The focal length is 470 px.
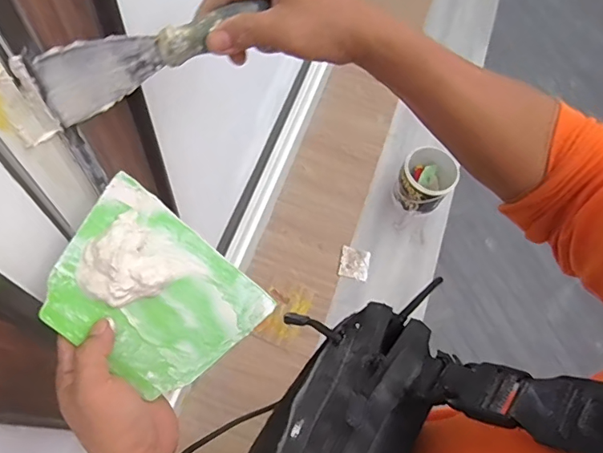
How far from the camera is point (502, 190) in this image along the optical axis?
1.325ft

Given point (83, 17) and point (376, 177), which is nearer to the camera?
point (83, 17)

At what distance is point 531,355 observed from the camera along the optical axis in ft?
4.959

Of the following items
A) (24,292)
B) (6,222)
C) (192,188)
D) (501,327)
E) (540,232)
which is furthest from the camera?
(501,327)

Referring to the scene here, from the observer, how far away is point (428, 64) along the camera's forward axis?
0.362 m

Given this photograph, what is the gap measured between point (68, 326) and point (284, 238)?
49.30 inches

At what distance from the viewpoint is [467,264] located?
1601mm

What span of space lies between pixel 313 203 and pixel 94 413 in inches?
55.59

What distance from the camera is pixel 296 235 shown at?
161.8 cm

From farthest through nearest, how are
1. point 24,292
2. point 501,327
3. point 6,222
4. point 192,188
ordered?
point 501,327, point 192,188, point 24,292, point 6,222

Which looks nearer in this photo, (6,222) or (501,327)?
(6,222)

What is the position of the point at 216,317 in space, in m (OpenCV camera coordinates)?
(-0.072, 0.078, 0.400)

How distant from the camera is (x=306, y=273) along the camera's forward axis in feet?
5.172

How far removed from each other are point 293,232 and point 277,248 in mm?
83

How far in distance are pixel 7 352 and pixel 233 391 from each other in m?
1.101

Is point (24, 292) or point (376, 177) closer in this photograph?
point (24, 292)

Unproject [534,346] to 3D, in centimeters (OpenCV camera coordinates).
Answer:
(75.1, 38.8, 151.6)

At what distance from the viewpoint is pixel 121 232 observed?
14.78 inches

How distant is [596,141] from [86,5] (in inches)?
15.56

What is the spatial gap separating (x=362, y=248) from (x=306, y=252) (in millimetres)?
200

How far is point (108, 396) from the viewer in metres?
0.326

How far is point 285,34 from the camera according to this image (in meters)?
0.340

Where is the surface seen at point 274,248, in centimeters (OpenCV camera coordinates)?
(-9.1, 7.7, 159.9)
